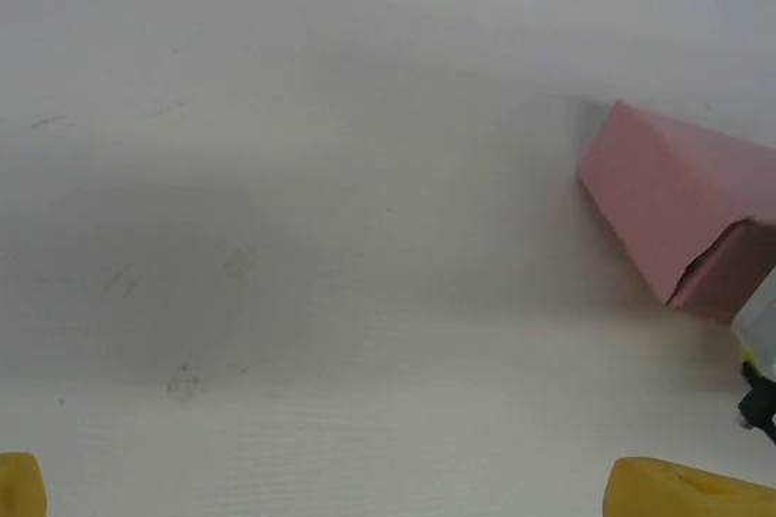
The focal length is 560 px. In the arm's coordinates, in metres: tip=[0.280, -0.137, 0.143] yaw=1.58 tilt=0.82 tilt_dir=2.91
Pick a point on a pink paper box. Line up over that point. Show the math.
Pink paper box: pixel (685, 192)
Where the gripper would land: (242, 475)
Gap right in the picture: about 0.161 m
Gap up in the picture: about 0.104 m
Picture right, in the arm's axes = (cos(yaw), sin(yaw)) = (cos(1.58), sin(1.58)) = (-0.009, 1.000)
Picture up, in the arm's axes = (-sin(yaw), cos(yaw)) = (-1.000, -0.009)
Move = gap right * picture right + gap up * picture up = 0.161 * (-0.009, 1.000) + 0.104 * (-1.000, -0.009) = (-0.105, 0.160) m
Goal = tip + move = (0.280, -0.137) + (-0.105, 0.160) = (0.175, 0.023) m
Length of the move = sqrt((-0.105)^2 + 0.160^2) = 0.191 m
Already lined up (within 0.02 m)? 0.191 >= 0.02, so no
